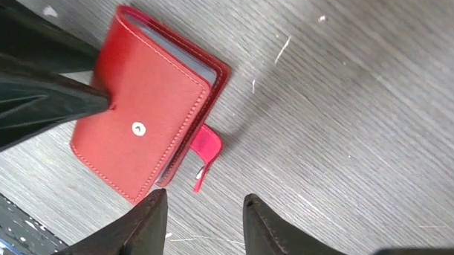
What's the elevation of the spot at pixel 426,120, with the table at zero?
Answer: About 0.0 centimetres
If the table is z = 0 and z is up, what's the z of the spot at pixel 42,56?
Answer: About 2.7 centimetres
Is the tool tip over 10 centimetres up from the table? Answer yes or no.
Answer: No
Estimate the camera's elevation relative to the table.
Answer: About 19.1 centimetres
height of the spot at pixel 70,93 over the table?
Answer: About 4.8 centimetres
